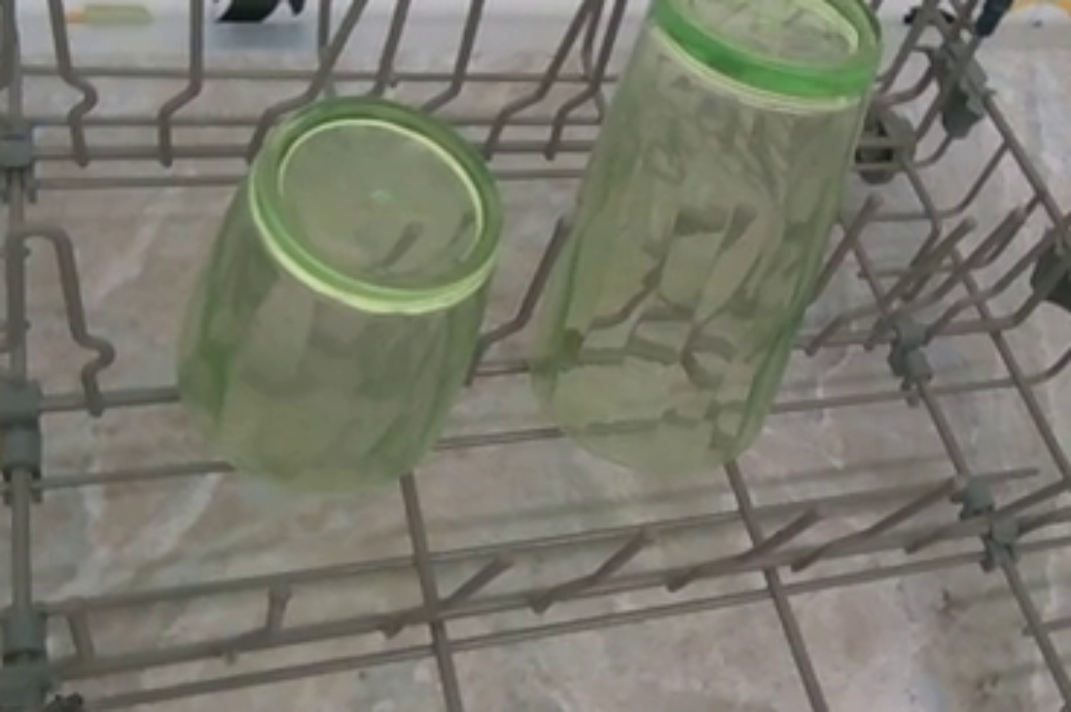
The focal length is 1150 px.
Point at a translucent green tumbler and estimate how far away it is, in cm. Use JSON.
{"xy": [342, 287], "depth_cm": 26.9}
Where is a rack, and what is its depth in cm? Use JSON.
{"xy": [1, 395], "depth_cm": 33.5}
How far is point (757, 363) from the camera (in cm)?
34.1
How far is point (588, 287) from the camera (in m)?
0.332
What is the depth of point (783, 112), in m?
0.276
